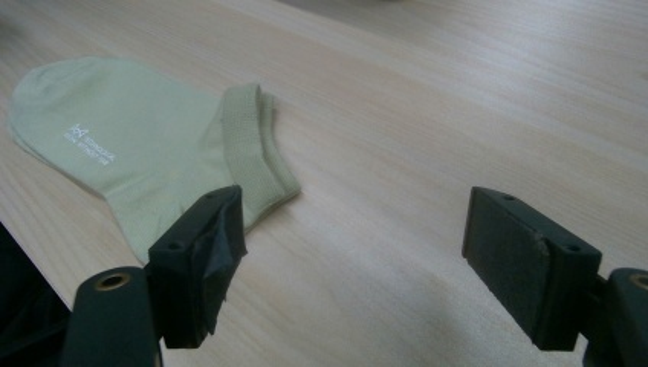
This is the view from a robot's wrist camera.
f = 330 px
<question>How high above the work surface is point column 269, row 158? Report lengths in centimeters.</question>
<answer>around 0.0 centimetres</answer>
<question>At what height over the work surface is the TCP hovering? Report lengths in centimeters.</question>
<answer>around 3.5 centimetres</answer>
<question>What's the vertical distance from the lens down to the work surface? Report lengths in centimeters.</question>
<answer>around 13.4 centimetres</answer>
